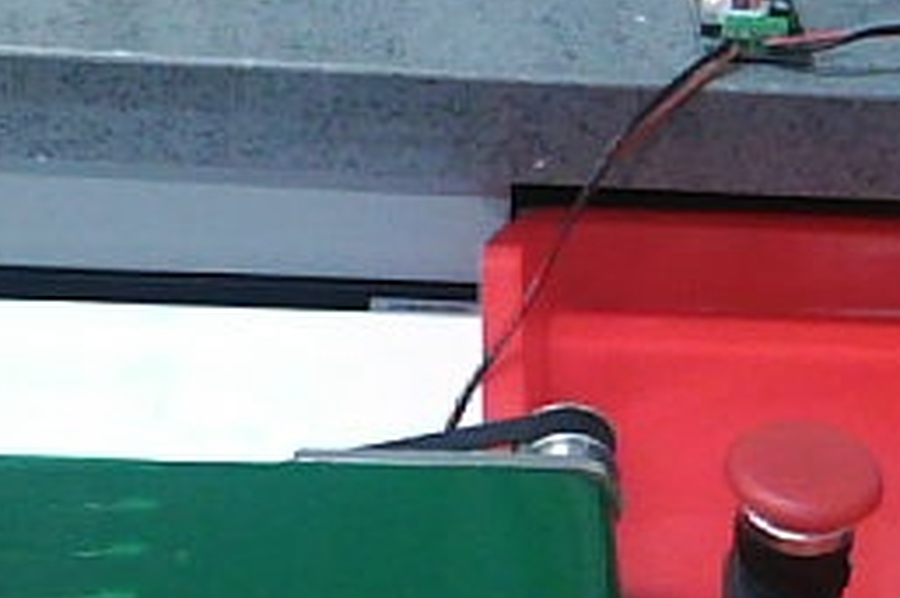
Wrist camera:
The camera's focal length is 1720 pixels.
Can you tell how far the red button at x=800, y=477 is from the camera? About 41.0 centimetres
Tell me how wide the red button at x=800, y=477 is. About 3.6 centimetres
